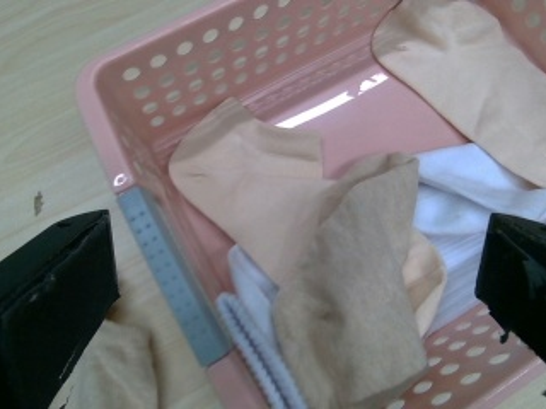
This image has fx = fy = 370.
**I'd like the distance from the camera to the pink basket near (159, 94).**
Around 21.0 cm.

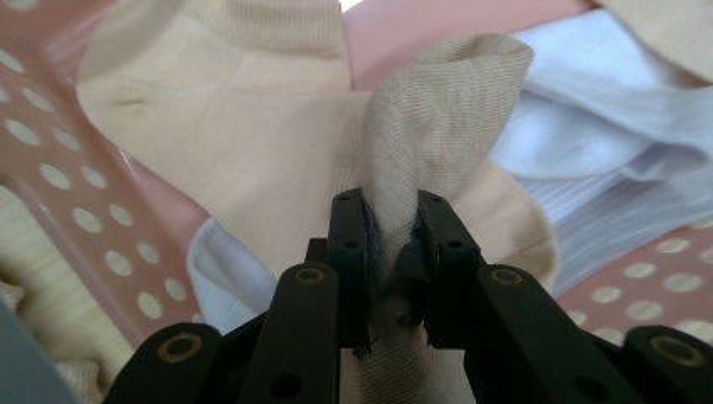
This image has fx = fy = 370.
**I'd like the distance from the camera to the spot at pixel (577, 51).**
Around 14.1 cm.

